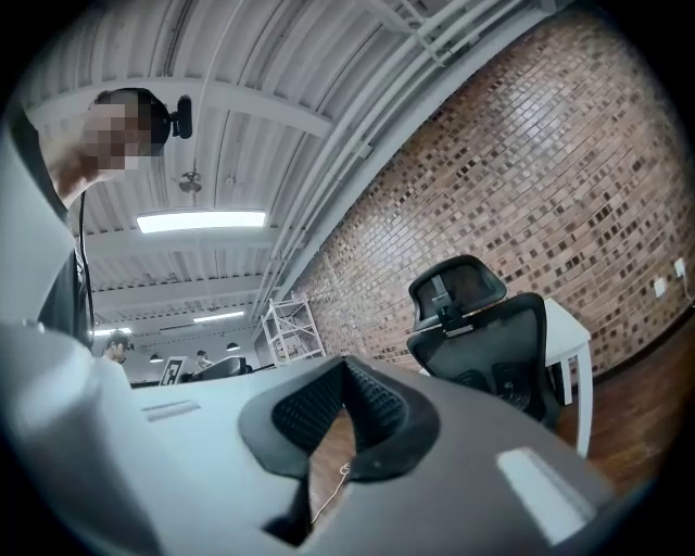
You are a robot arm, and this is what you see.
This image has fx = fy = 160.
d(the spot at pixel (498, 242), the spot at pixel (219, 238)) (feet) ... 11.9
range to the spot at pixel (265, 156) (feet) ... 5.4
farther from lens, the spot at pixel (251, 187) or the spot at pixel (242, 238) ... spot at pixel (242, 238)
more distant: the spot at pixel (219, 238) or the spot at pixel (231, 199) ... spot at pixel (219, 238)
farther from viewpoint the spot at pixel (498, 242) vs the spot at pixel (225, 180) ... spot at pixel (225, 180)
